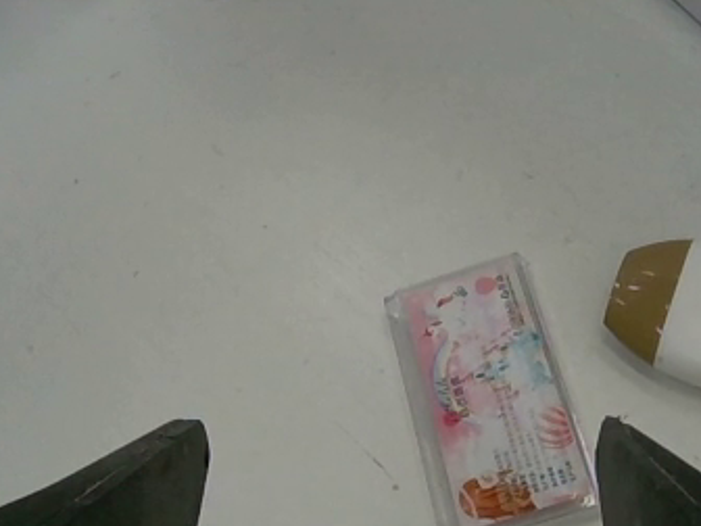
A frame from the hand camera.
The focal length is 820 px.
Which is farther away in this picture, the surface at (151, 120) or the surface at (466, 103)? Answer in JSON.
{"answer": "surface at (151, 120)"}

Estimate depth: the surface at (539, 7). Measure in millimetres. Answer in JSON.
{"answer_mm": 430}

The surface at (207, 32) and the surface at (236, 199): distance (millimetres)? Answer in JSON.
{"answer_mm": 126}

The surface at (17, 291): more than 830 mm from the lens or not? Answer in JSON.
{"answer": false}

